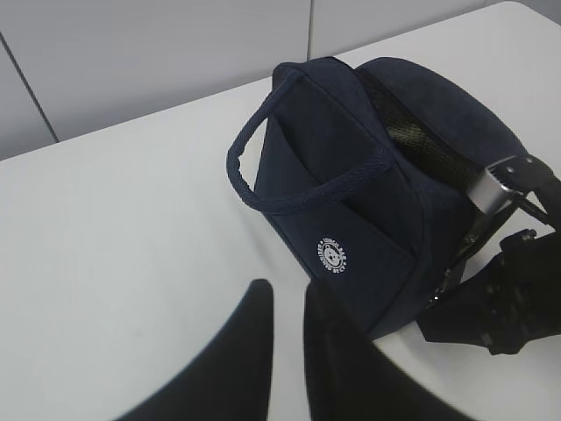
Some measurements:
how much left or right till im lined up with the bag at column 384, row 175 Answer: 6.5 centimetres to the right
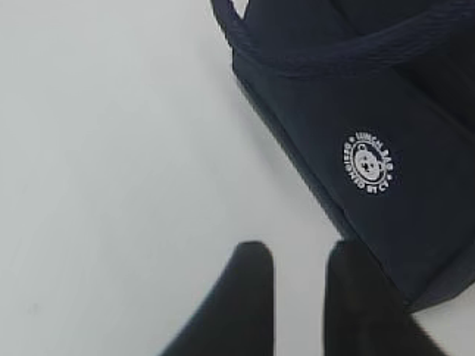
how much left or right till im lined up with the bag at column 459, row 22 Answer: 6.2 centimetres to the right
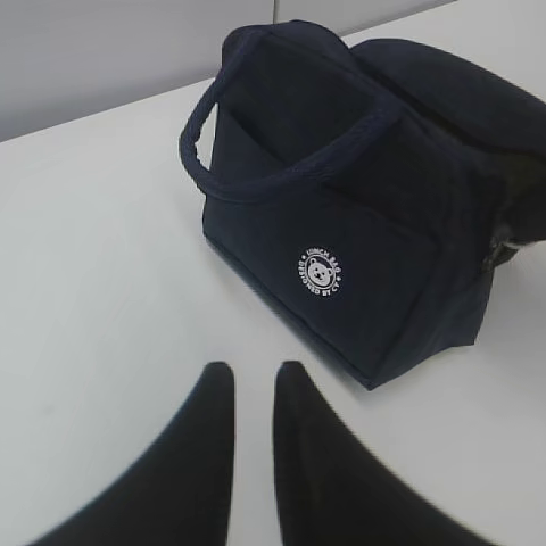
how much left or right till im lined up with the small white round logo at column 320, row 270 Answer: 4.7 centimetres to the right
